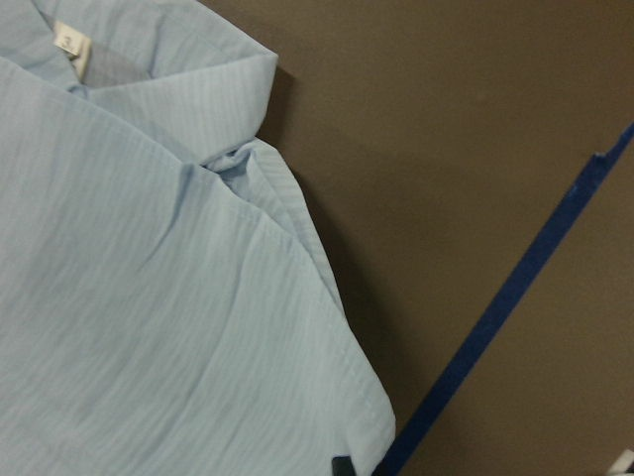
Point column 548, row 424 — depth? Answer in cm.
21.1 cm
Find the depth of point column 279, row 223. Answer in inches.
8.6 in
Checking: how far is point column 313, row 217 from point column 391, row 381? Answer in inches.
3.5 in
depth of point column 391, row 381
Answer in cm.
22.3 cm
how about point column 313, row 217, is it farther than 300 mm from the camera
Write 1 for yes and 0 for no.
0
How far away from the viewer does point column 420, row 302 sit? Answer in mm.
219 mm
